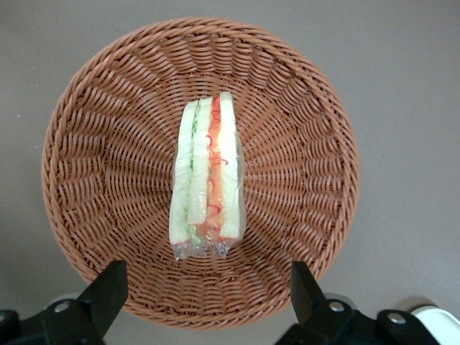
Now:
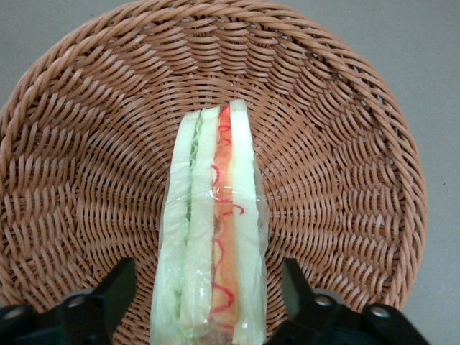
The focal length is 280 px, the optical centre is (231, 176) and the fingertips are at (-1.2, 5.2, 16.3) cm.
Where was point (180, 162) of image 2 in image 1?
[184, 134]
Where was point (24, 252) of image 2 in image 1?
[71, 204]
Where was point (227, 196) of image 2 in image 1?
[217, 154]
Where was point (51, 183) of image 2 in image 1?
[88, 154]
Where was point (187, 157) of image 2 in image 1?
[189, 131]
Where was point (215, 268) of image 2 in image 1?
[209, 195]
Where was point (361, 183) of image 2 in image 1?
[317, 153]
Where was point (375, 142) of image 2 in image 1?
[323, 122]
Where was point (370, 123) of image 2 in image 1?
[319, 108]
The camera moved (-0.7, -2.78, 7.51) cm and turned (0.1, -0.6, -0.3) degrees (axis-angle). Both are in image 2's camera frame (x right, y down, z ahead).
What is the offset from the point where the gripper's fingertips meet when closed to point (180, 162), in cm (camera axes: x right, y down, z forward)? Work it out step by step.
Same point in image 1: (184, 134)
Lens distortion: small
Without the rotation = (184, 134) rotated by (-0.1, 0.6, 0.3) degrees = (187, 134)
Parallax in y = 134 - 162 = -28 px
Pixels from centre = 134 - 176 = -42 px
Depth = (focal length * move down - pixels from centre * move ahead) / parallax = (280 * (-2.78) - (-42) * 7.51) / (-28) = (-778.4 - (-315.42)) / (-28) = -462.98 / (-28) = 16.5 cm
Right of the camera = (x - centre x) * depth / focal length = (180 - 231) * 16.5 / 280 = -3.0 cm
Down from the camera = (y - centre y) * depth / focal length = (162 - 176) * 16.5 / 280 = -0.8 cm
Offset = (right, down, depth) - fingertips = (-3.0, -0.8, 16.5) - (-1.2, 5.2, 16.3) = (-1.8, -6.0, 0.2) cm
If I closed now, would that point be between the fingertips? no
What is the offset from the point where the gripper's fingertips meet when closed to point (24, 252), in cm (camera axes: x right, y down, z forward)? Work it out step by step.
Same point in image 1: (71, 204)
Lens distortion: small
Without the rotation = (71, 204) rotated by (-0.1, 0.6, 0.3) degrees = (75, 204)
Parallax in x = 75 - 24 = 51 px
Pixels from centre = 75 - 231 = -156 px
Depth = (focal length * move right - pixels from centre * move ahead) / parallax = (280 * (-0.7) - (-156) * 7.51) / 51 = (-196 - (-1171.56)) / 51 = 975.56 / 51 = 19.1 cm
Right of the camera ~ -14.3 cm
Down from the camera ~ 5.3 cm
Offset = (right, down, depth) - fingertips = (-14.3, 5.3, 19.1) - (-1.2, 5.2, 16.3) = (-13.1, 0.1, 2.8) cm
If I closed now, would that point be between the fingertips? no
